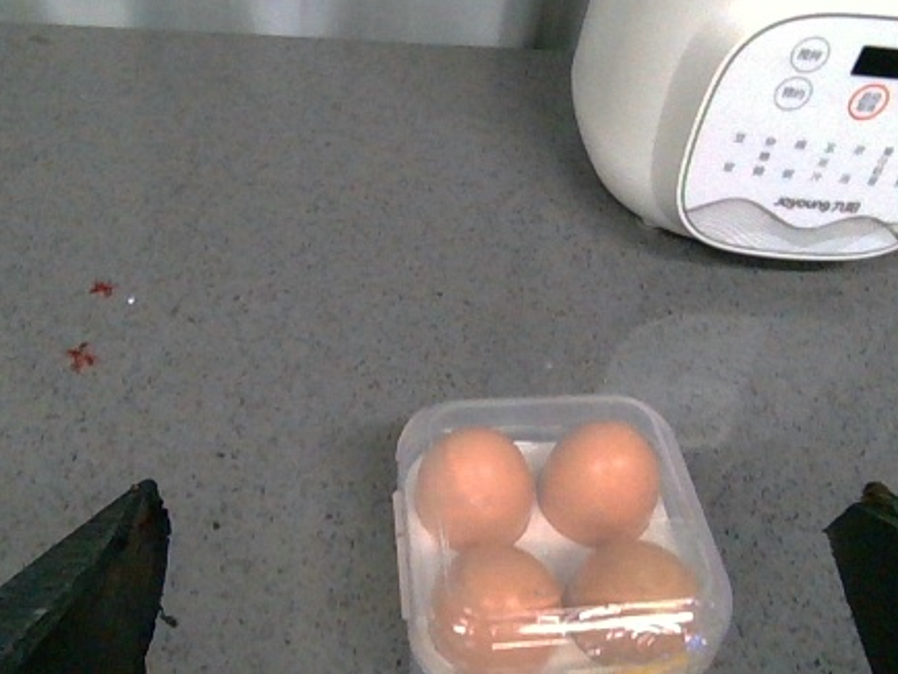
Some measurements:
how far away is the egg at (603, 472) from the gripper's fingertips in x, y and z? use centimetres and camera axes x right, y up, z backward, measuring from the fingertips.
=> (5.3, -2.6, -19.2)
